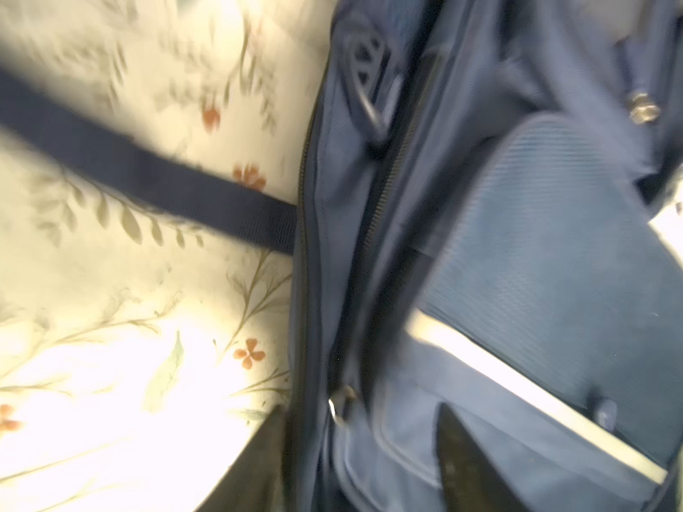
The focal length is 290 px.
Distance of the spot at (647, 496) from the lens?
a: 17.6 cm
b: 8.9 cm
c: 35.0 cm
a
Camera-to-spot at (200, 455) range?
a: 7.8 cm
b: 14.0 cm
b
Give me the range from the camera to the spot at (535, 50).
a: 12.9 cm
b: 22.6 cm
a
